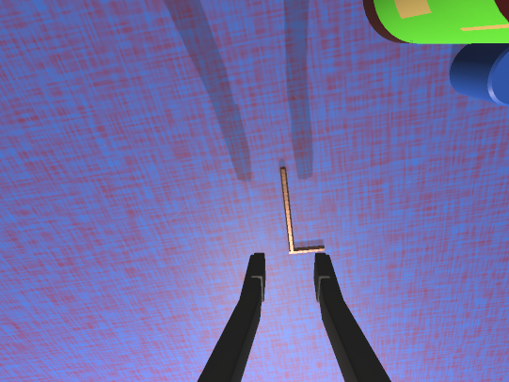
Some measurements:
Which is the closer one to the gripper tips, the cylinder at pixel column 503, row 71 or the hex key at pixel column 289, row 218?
closer: the hex key
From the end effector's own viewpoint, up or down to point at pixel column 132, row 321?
Go down.
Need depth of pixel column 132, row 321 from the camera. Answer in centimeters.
That's 22 centimeters.
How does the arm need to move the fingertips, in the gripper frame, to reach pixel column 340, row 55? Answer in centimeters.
2 centimeters right, 11 centimeters up and 3 centimeters forward, gripper frame.
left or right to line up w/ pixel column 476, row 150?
Hmm, right.
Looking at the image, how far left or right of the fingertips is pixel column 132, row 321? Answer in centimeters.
12 centimeters left.
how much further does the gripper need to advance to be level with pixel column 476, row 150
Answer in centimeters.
Looks like 3 centimeters.
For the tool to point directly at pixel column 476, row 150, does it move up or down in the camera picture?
Up.
